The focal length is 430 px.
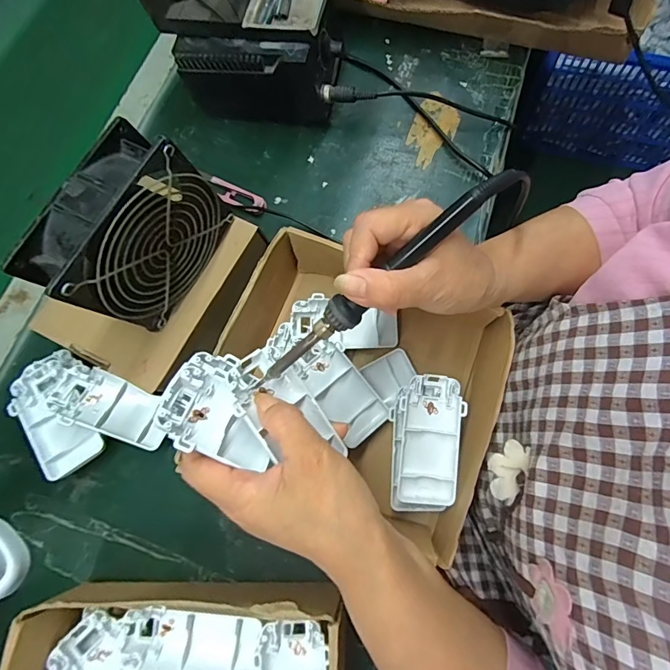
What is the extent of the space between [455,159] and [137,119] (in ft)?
1.21

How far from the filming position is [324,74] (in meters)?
0.43

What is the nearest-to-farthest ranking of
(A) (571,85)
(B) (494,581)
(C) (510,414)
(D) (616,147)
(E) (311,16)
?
(C) (510,414)
(E) (311,16)
(B) (494,581)
(A) (571,85)
(D) (616,147)

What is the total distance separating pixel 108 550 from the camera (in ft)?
1.33

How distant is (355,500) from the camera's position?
265 millimetres

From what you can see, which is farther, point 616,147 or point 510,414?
point 616,147

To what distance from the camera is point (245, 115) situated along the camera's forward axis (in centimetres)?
47.2

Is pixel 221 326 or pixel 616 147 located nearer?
pixel 221 326

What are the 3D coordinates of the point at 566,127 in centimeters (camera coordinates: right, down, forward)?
(65.4, -58.9, 107.1)

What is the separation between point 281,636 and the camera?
342 mm

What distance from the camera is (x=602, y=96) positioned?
93.4 centimetres

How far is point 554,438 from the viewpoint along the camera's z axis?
26.6 cm

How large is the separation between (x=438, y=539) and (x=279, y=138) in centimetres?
42.2

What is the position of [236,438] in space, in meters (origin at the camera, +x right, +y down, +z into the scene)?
(-0.061, 0.063, 0.299)

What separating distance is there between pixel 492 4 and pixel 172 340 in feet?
1.71

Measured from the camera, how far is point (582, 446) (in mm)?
249

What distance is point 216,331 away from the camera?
39.5cm

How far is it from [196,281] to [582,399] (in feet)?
1.04

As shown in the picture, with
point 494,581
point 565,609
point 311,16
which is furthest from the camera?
point 494,581

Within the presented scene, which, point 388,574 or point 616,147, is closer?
point 388,574

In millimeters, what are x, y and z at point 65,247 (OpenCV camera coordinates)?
(-164, -57, 285)

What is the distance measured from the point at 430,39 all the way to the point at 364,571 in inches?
21.32

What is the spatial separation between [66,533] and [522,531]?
0.36 meters
